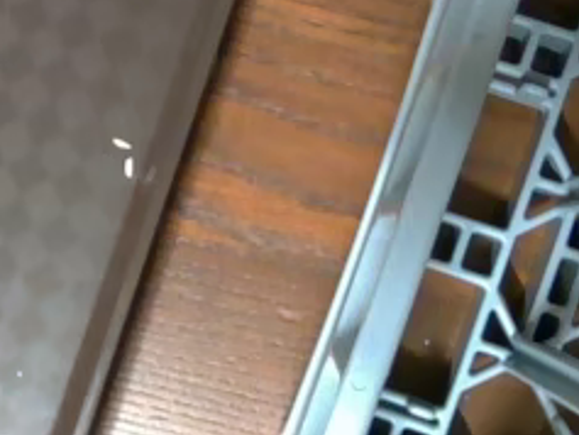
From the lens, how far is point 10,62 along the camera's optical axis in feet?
0.917

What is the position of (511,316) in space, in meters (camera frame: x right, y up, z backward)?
(0.072, -0.032, -0.260)

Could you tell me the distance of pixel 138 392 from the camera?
0.909 feet

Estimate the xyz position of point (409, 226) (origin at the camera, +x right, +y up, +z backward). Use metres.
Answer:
(0.026, -0.002, -0.174)

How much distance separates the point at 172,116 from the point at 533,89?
0.120 m

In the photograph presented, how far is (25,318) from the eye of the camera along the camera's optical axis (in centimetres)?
27.7

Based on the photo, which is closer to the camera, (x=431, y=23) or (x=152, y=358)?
(x=431, y=23)

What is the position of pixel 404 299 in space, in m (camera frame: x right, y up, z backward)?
(0.025, -0.018, -0.174)

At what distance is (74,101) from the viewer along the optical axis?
0.913 ft

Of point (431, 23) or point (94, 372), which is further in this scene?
point (94, 372)

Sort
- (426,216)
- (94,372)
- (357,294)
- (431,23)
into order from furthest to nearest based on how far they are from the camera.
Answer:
1. (94,372)
2. (431,23)
3. (357,294)
4. (426,216)

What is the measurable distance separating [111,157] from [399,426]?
134 mm

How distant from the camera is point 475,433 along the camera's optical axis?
0.271 metres

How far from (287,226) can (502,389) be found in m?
0.091

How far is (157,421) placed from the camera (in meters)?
0.277

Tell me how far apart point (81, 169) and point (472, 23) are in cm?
15.4

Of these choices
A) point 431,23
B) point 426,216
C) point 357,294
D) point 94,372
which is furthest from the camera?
point 94,372

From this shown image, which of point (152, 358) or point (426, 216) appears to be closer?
point (426, 216)

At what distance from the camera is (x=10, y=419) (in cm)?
27.6

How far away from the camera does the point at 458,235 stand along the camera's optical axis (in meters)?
0.257

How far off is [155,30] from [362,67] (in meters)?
0.073

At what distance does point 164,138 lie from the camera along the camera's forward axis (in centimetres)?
27.6

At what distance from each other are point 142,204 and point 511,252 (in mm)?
126
